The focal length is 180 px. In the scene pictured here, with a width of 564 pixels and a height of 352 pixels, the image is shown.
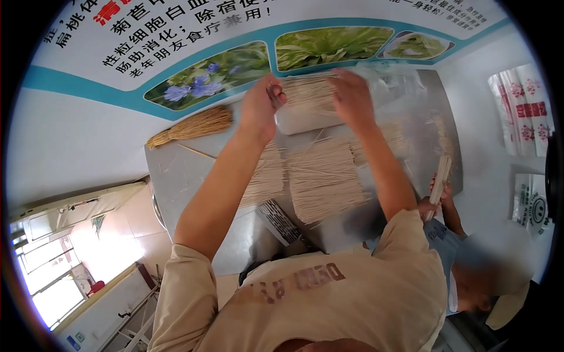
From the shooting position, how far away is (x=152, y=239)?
1.630 metres

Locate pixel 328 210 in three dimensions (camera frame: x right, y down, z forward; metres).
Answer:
(0.172, 0.128, 0.668)

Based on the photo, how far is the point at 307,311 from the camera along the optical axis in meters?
0.211

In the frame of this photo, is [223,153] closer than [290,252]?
Yes

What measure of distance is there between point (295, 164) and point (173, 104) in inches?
18.60

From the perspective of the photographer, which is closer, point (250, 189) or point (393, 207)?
point (393, 207)

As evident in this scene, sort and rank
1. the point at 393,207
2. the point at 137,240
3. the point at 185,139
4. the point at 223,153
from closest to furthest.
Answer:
the point at 223,153 → the point at 393,207 → the point at 185,139 → the point at 137,240

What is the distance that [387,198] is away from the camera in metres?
0.376

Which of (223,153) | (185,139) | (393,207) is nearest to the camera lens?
(223,153)

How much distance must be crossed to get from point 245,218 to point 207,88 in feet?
1.659

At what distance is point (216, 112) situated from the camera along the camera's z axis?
591 mm

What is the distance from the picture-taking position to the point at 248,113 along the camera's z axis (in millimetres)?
264

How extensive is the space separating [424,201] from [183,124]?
0.986m

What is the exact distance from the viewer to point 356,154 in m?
0.641

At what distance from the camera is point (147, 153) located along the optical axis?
66.7 cm

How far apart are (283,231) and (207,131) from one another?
0.481 meters

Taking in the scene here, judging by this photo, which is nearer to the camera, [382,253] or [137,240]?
[382,253]

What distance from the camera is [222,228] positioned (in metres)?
0.300

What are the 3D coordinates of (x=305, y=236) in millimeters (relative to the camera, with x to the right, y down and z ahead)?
(86, 229, 673)

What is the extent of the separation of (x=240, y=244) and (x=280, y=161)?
1.304 ft

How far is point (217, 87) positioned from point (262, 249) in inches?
26.32

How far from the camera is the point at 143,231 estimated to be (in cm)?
156.2

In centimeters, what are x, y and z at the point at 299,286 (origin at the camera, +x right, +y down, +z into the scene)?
(3.0, 19.5, 27.9)
